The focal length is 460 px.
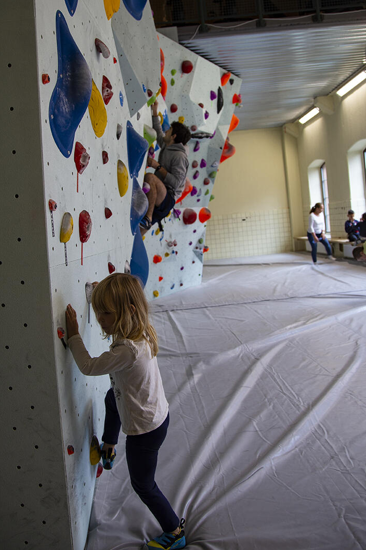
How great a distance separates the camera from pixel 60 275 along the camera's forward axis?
1.44m

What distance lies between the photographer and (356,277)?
23.6ft

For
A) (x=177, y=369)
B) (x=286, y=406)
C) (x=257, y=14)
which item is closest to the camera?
(x=286, y=406)

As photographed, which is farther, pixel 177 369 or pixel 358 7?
pixel 358 7

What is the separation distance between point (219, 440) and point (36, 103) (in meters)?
1.77

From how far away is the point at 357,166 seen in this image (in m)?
9.50

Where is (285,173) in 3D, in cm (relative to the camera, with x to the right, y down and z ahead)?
(285, -284, 1294)

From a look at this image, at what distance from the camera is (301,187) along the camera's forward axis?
1286 cm

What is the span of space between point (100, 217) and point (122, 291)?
26.8 inches

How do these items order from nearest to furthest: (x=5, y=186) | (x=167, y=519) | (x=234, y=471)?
(x=5, y=186), (x=167, y=519), (x=234, y=471)

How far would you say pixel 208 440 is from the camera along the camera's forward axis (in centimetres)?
232

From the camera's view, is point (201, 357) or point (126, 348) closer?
point (126, 348)

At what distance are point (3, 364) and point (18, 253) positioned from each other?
33 centimetres

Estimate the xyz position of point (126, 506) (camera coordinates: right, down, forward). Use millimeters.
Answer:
(-222, 909, 1822)

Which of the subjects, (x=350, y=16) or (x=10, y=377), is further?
(x=350, y=16)

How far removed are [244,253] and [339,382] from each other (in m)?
10.3

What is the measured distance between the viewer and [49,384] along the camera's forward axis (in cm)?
136

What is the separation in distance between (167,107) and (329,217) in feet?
22.0

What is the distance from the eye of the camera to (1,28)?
126cm

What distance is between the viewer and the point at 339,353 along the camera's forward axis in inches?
144

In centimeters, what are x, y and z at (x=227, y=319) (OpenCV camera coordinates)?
(49, 49, 513)

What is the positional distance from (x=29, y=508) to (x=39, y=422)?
0.27m

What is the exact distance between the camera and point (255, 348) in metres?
3.94
